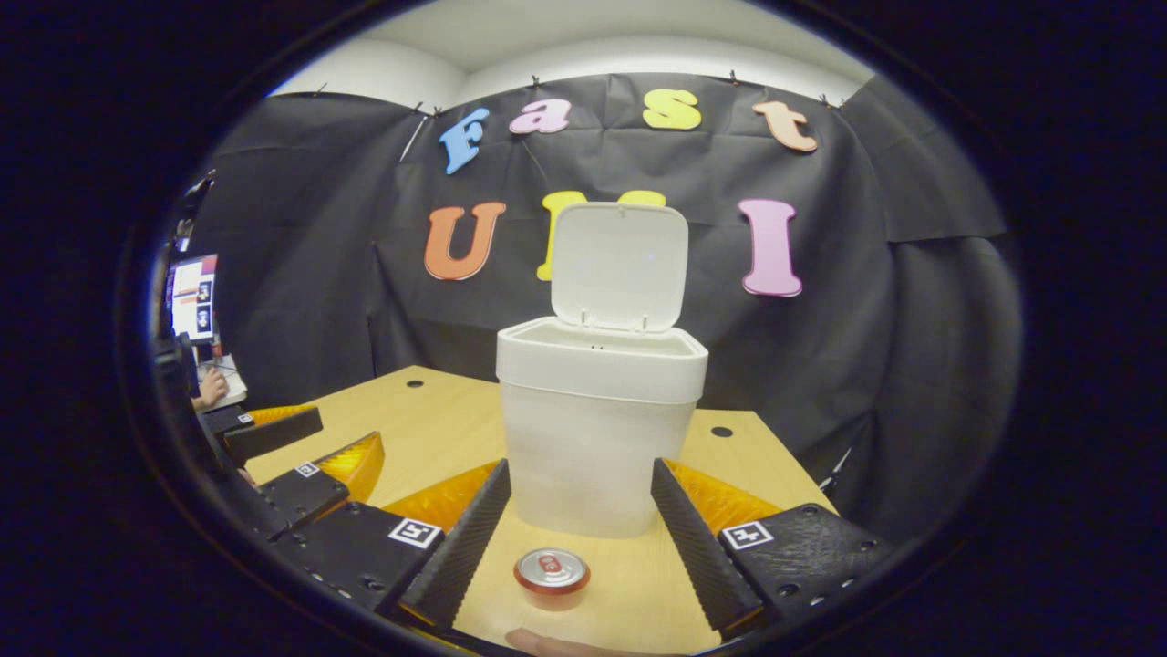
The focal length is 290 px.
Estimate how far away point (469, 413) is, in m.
0.633
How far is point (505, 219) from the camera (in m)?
0.805
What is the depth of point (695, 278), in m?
0.694
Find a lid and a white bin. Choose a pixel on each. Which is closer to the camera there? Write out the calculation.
Lid: at (622, 243), depth ≈ 38.7 cm
White bin: at (597, 368), depth ≈ 23.7 cm
Depths: 23.7 < 38.7
Answer: white bin
